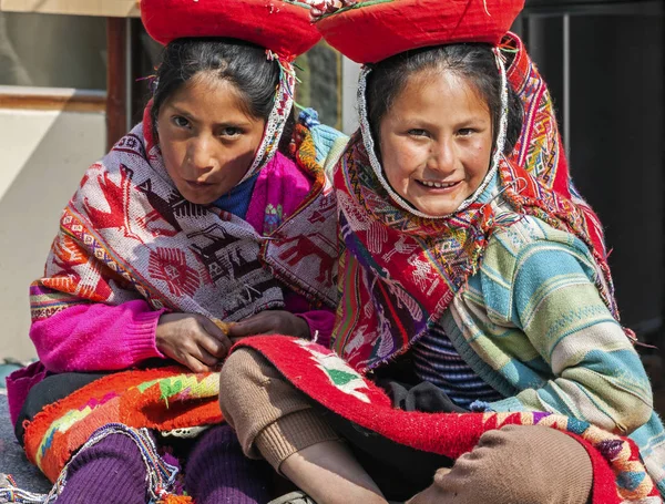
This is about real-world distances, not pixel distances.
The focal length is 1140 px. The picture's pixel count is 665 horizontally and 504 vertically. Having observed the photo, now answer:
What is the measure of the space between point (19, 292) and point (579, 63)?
2.57m

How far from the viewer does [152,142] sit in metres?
3.26

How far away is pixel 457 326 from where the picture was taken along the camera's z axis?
8.64 ft

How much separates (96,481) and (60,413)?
475 mm

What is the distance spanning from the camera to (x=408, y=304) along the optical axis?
2746 millimetres

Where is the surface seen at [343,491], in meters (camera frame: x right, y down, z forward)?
(0.02, 0.51, 2.43)

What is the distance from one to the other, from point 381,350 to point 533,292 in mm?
489

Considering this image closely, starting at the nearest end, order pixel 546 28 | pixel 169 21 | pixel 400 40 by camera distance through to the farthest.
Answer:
1. pixel 400 40
2. pixel 169 21
3. pixel 546 28

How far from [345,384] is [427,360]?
264 millimetres

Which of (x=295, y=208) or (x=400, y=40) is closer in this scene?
(x=400, y=40)

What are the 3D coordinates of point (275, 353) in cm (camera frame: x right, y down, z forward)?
(-13, 23, 261)

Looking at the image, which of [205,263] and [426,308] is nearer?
[426,308]

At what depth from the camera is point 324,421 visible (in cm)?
257

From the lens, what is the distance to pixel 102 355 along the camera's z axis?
122 inches

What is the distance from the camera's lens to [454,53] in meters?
2.62

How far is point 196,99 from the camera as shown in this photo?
9.89 feet

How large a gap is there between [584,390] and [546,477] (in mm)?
259

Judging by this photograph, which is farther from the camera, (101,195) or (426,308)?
(101,195)

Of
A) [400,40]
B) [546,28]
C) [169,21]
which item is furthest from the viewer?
[546,28]

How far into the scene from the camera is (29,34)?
5031 mm

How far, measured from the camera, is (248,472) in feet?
8.79

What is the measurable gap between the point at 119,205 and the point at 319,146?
61cm

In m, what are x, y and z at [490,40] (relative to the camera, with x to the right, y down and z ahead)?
(0.37, -0.50, 2.70)
